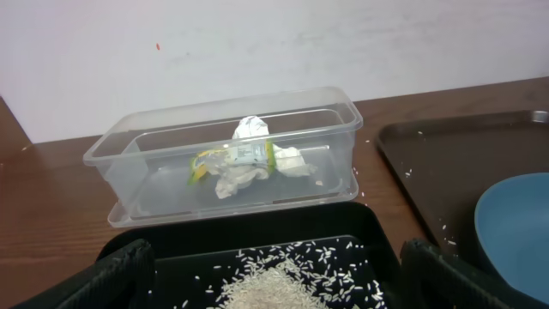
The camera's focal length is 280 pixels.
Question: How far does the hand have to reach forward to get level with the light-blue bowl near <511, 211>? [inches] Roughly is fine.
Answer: ~6 inches.

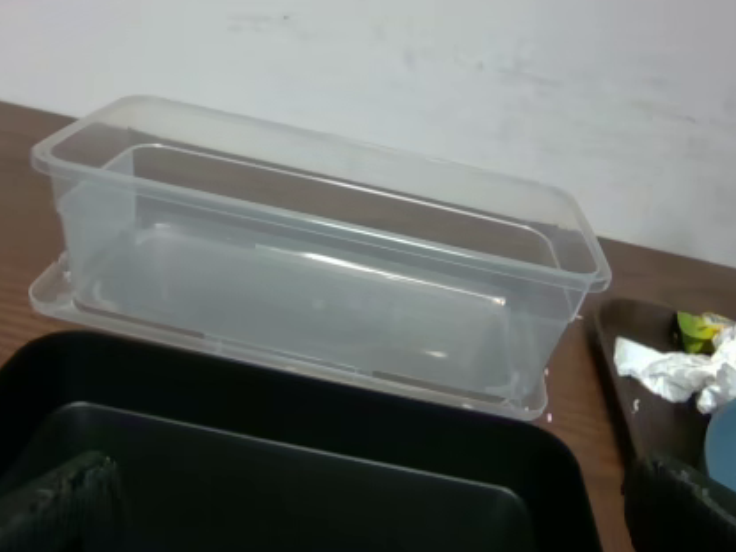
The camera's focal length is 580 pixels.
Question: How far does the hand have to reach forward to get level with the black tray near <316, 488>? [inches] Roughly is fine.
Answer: ~5 inches.

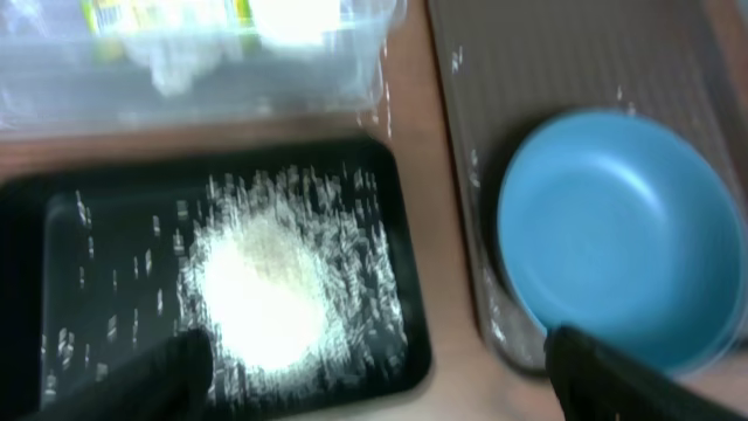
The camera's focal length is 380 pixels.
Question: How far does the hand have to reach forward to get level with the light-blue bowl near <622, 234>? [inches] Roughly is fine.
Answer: ~9 inches.

